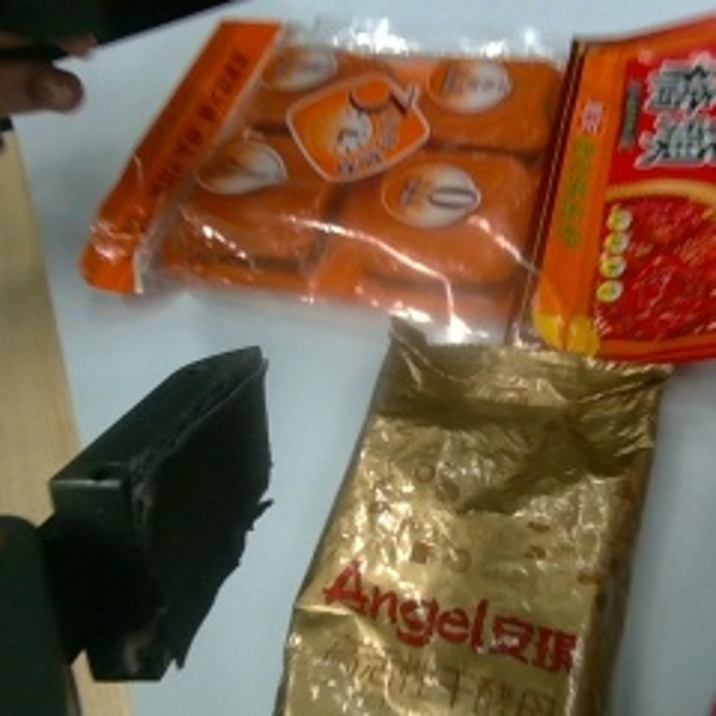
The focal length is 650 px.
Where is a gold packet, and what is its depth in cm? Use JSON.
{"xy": [460, 604], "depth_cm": 16.1}
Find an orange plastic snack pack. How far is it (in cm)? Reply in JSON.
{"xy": [651, 290], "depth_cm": 22.5}
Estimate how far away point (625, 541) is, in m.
0.170
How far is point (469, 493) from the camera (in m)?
0.176
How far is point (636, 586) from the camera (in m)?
0.187
